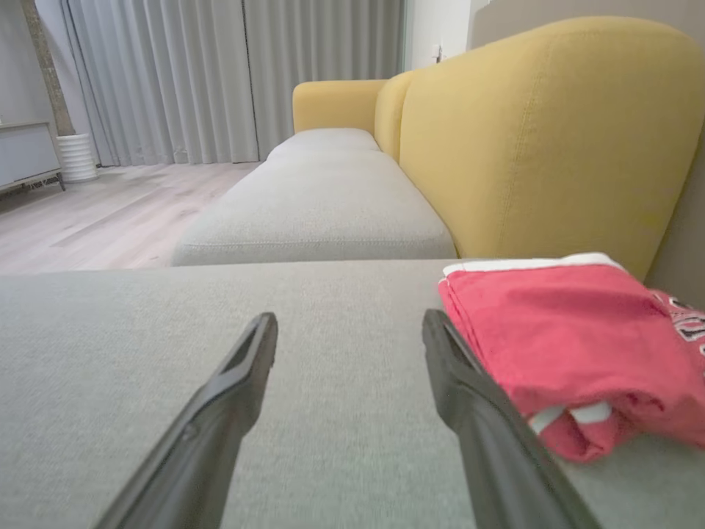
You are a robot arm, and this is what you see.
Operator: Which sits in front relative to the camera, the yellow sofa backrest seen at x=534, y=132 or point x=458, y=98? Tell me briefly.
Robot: It looks like the yellow sofa backrest seen at x=534, y=132 is nearer.
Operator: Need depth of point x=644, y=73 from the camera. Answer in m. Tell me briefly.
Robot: Around 0.51 m.
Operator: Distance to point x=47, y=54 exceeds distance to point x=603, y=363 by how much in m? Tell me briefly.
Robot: I'd say 2.64 m.
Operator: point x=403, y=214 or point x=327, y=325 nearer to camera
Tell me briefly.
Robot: The closer one is point x=327, y=325.
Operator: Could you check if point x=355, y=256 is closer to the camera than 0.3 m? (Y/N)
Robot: N
